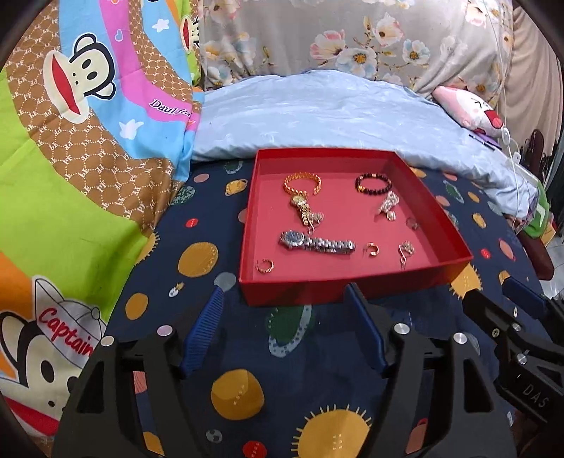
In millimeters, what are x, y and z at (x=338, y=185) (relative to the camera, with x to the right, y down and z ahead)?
(90, -69, 334)

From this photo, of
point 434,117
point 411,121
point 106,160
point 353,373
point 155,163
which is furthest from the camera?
point 434,117

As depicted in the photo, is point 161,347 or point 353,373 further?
point 353,373

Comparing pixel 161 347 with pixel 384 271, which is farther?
pixel 384 271

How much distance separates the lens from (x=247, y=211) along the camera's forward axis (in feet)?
0.723

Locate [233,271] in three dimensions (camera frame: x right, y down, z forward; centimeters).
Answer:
(-5.3, 4.7, 22.9)

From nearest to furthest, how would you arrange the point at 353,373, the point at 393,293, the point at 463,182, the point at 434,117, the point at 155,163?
the point at 353,373, the point at 393,293, the point at 155,163, the point at 463,182, the point at 434,117

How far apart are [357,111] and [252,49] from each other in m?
0.697

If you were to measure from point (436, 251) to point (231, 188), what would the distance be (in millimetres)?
319

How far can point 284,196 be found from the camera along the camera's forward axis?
317mm

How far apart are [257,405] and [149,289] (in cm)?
17.2

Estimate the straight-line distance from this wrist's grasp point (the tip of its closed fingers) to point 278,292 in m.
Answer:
0.050

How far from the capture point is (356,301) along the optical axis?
0.097m

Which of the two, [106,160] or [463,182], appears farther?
[463,182]

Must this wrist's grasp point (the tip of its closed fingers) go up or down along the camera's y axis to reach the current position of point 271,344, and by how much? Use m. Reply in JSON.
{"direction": "down", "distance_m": 0.067}

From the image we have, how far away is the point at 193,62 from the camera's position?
64.6cm

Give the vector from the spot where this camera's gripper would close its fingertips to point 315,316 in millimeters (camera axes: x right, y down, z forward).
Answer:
(31, 48, 60)

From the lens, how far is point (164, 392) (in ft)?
0.139

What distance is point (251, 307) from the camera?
0.653 feet

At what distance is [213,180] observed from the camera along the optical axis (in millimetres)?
366

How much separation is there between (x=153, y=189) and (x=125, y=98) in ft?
0.890

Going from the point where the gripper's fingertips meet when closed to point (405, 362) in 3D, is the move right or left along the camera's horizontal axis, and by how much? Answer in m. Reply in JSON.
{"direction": "right", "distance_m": 0.040}

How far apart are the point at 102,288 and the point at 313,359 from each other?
241mm

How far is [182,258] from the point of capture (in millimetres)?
242

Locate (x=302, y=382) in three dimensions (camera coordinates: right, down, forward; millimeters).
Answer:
(17, 128, 147)

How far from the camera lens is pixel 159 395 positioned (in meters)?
0.041

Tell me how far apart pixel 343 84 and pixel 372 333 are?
42.13 inches
